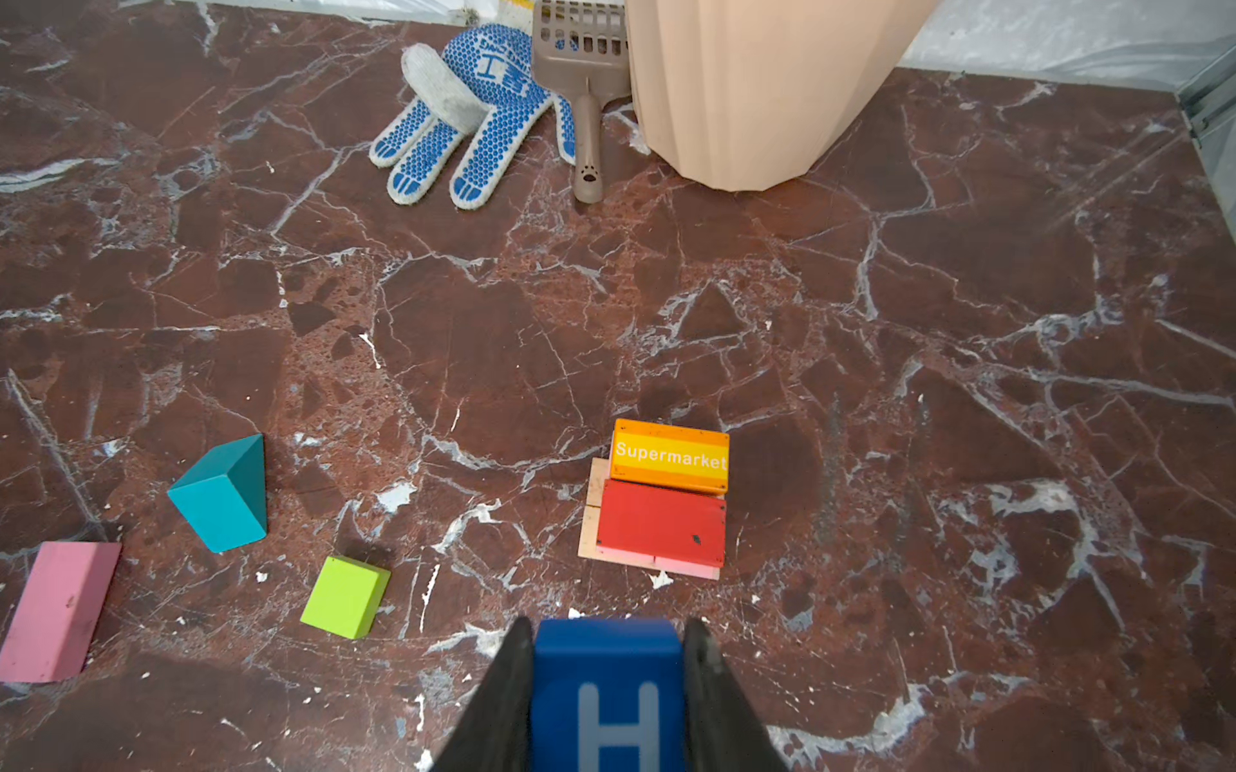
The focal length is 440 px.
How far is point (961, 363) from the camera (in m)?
0.283
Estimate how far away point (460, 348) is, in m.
0.281
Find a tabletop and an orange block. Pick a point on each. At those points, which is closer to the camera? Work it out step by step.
Tabletop: pixel (937, 401), depth: about 27.5 cm
Orange block: pixel (671, 455), depth: about 21.5 cm
Comparison: 21.5 < 27.5
Closer: orange block
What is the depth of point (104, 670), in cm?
22.4
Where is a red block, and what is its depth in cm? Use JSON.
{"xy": [668, 534], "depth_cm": 20.4}
